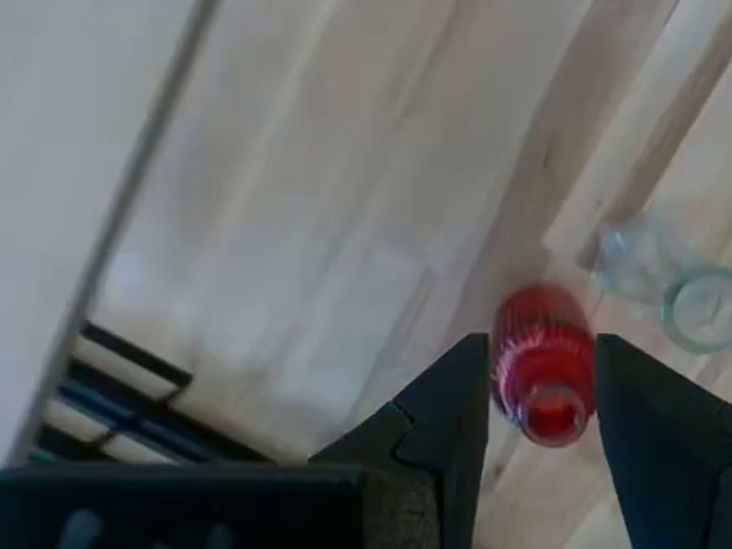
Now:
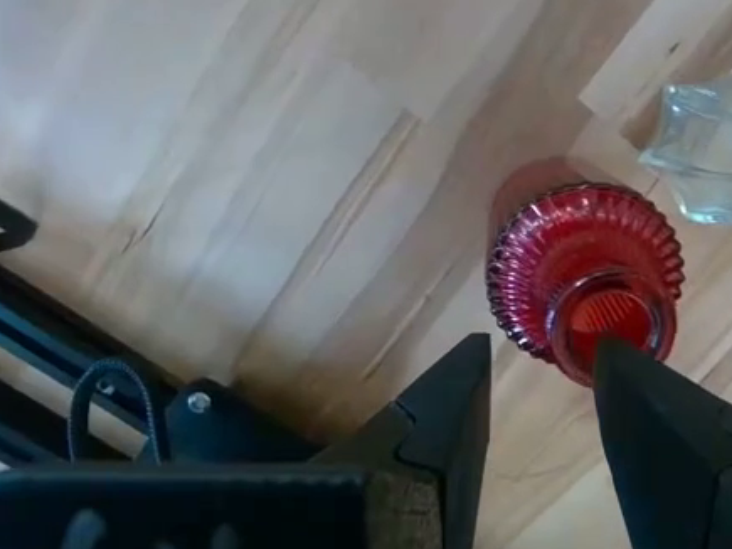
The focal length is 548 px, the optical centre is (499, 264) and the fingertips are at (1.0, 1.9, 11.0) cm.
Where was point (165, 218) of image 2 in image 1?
[273, 364]
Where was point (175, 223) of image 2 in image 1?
[280, 367]
